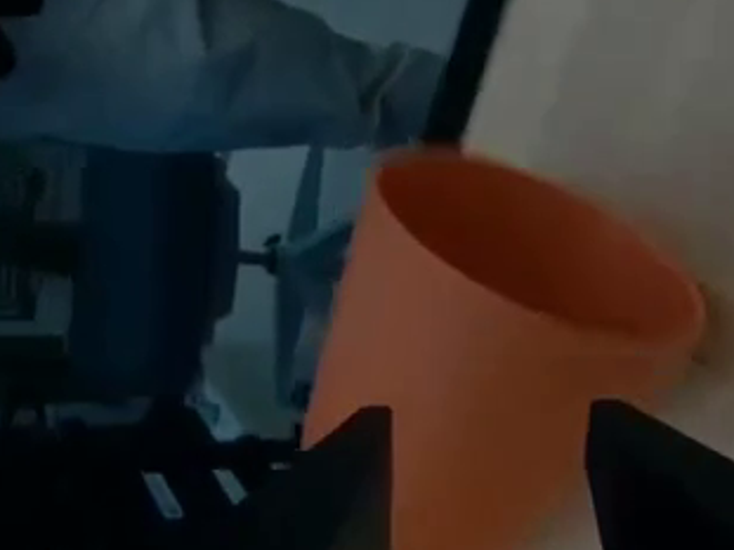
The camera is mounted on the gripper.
Prompt: Give me the range from the camera to the point at (381, 522). Round it. Reply in plain English.
Response: It's roughly 3 inches from the lens.

Prompt: From this vantage point, how far off is the small orange cup @ (480, 364)? Round it. Reply in plain English.
Response: The depth is 7 inches.

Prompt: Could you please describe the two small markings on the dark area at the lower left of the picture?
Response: They are two short, pale, slanted stripes side by side.

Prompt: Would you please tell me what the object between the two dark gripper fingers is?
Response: It is an orange cup with an open top.

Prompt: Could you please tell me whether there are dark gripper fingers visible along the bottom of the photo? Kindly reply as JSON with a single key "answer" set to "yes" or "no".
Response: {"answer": "yes"}

